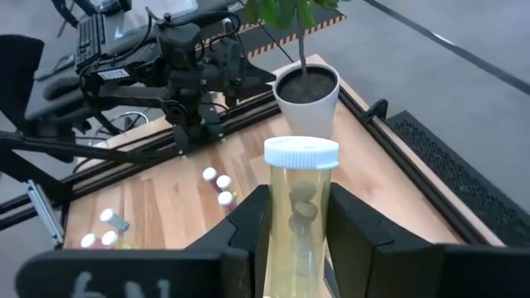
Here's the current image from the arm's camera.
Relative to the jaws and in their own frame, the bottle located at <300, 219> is 1mm right, 0mm down and 16mm back.
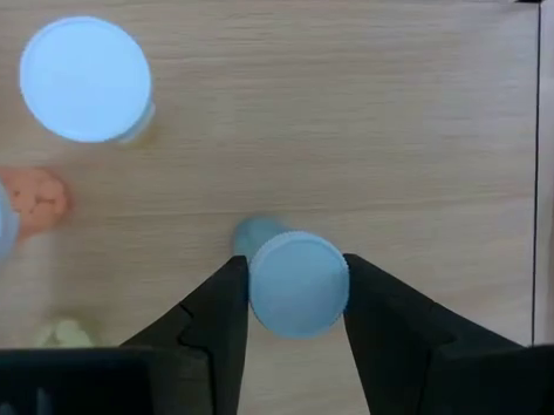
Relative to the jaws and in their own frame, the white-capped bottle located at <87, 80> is 44mm left, 54mm up and 16mm back.
